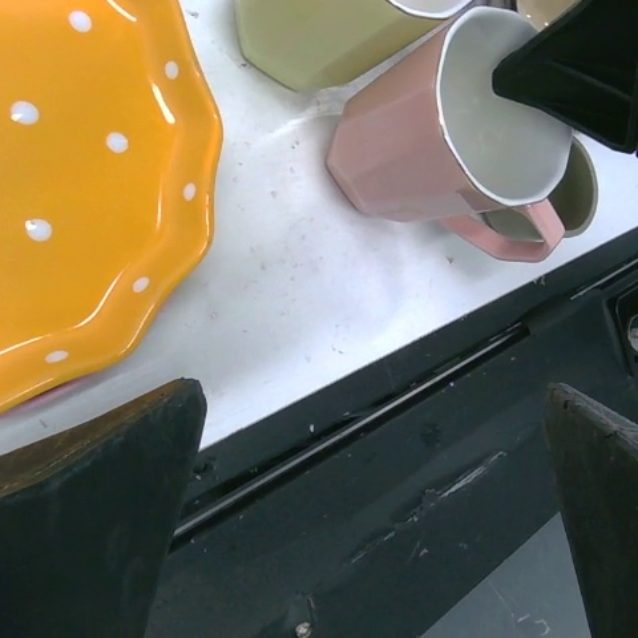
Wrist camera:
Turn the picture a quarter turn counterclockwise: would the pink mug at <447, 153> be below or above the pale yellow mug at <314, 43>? above
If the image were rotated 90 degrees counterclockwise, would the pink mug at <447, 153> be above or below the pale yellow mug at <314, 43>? above
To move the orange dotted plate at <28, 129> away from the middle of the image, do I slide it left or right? left
